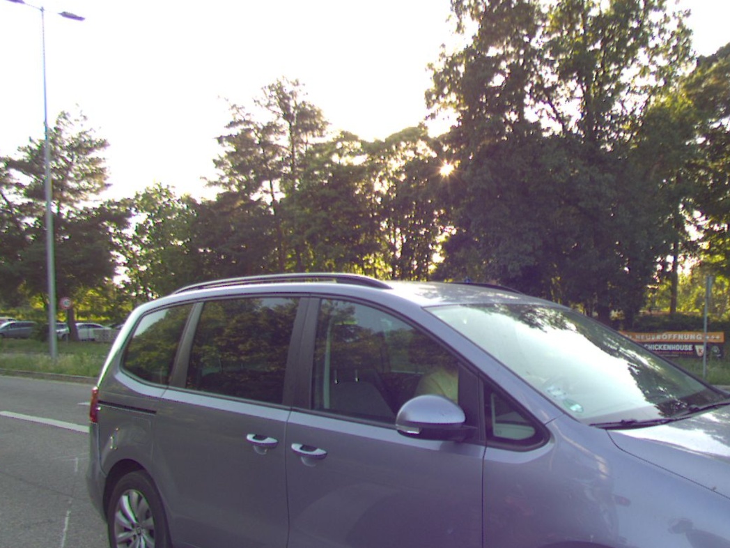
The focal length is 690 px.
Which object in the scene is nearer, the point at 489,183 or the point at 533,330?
the point at 533,330

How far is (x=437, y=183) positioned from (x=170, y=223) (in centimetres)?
4693

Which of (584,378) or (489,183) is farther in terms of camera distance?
(489,183)

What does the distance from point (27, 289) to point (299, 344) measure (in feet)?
153

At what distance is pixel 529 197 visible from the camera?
24965 mm

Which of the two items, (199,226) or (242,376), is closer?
(242,376)

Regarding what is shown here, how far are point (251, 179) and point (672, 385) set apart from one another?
54699 mm

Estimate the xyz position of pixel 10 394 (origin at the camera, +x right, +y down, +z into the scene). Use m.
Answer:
(-7.32, 2.47, 15.27)

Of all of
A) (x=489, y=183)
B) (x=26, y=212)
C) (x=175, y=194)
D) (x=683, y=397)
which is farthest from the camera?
(x=175, y=194)

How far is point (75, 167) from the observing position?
163 ft

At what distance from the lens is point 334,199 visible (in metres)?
51.9

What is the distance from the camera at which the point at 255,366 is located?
3418 millimetres

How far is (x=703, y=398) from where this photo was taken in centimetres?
317

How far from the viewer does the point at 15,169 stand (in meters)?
47.3

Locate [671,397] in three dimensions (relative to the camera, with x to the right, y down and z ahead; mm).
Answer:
(1377, 533, 2966)

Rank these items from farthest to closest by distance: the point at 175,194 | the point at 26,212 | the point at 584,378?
the point at 175,194, the point at 26,212, the point at 584,378

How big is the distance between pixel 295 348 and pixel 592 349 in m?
1.58

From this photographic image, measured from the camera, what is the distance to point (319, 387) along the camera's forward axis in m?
3.88

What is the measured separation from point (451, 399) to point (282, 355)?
1236 mm

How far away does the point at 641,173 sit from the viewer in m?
25.2

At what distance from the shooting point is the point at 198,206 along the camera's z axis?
2494 inches

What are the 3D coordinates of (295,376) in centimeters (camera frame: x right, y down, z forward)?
(-35, 53, 371)

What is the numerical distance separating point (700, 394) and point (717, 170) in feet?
157
